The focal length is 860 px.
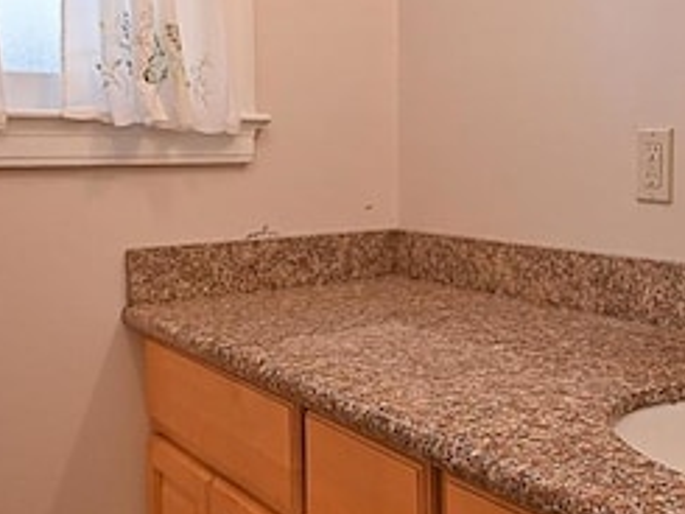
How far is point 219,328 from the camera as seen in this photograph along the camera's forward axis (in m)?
1.51

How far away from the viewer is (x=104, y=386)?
1.77m

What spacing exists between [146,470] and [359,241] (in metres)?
0.62

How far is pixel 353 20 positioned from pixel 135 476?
1.04 m

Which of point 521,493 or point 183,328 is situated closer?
point 521,493

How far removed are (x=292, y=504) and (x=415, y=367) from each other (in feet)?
0.87

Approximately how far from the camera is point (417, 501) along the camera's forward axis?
98 centimetres

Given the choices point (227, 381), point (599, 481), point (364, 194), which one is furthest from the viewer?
point (364, 194)

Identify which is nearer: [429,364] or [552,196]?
[429,364]

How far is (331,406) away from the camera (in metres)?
1.09

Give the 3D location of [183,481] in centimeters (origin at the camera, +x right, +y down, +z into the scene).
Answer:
(-26, 39, 163)

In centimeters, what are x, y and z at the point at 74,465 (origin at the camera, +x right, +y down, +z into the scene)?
(-48, 38, 177)

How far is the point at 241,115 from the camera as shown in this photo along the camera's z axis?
1.78 metres

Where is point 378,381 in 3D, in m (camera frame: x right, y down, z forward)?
(0.05, 0.16, 1.12)

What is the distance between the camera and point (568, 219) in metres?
1.53

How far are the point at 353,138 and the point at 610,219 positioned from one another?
0.69 m

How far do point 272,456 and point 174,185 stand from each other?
67 centimetres

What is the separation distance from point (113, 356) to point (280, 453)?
61 cm

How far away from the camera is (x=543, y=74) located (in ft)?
5.09

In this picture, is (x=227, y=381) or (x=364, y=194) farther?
(x=364, y=194)

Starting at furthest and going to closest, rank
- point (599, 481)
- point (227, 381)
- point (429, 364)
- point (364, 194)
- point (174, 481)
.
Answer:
point (364, 194)
point (174, 481)
point (227, 381)
point (429, 364)
point (599, 481)

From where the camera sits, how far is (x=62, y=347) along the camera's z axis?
1.72 metres

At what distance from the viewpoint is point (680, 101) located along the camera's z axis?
50.6 inches
